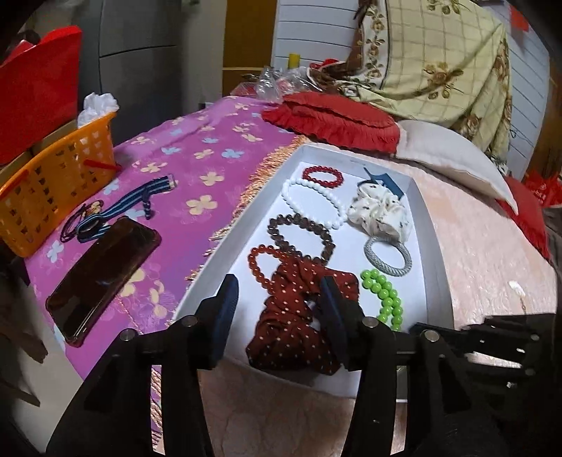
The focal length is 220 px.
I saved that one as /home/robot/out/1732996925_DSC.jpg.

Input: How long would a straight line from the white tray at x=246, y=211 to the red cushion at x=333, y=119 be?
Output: 14.1 inches
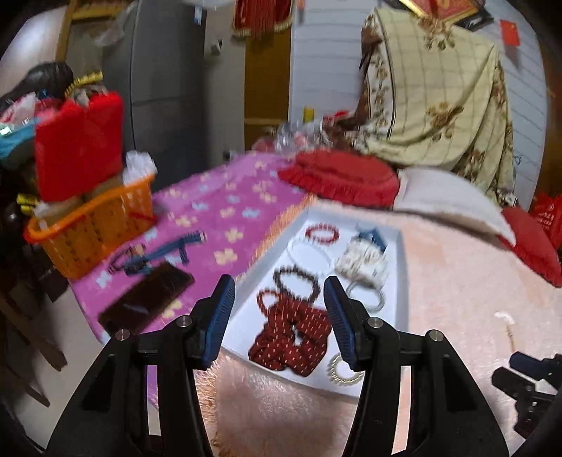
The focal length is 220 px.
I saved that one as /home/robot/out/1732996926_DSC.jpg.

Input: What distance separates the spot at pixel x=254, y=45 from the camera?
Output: 41.3 inches
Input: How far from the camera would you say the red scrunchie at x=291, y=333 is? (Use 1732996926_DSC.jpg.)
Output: 8.2 inches
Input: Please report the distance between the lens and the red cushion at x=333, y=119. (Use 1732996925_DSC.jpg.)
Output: 17.0 inches
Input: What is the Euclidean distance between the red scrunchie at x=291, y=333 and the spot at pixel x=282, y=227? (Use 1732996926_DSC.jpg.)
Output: 10.1 inches
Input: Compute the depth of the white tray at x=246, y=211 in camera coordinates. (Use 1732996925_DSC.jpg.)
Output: 8.1 inches
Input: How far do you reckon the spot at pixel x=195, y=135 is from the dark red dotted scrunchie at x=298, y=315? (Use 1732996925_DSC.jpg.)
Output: 18.1 inches
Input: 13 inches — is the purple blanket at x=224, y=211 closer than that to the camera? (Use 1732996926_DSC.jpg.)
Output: nope
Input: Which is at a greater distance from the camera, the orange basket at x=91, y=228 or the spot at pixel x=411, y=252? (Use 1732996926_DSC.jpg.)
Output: the spot at pixel x=411, y=252
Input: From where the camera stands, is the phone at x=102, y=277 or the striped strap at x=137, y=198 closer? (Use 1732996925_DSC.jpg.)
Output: the phone
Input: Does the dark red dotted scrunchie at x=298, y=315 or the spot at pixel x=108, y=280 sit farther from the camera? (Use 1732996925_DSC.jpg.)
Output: the spot at pixel x=108, y=280
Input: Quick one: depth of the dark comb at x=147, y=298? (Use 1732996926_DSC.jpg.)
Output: 10.1 inches
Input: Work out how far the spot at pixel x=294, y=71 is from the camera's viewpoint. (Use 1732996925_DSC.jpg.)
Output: 31.7 inches
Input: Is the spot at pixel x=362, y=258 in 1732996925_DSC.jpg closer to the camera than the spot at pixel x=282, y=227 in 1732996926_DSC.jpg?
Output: yep
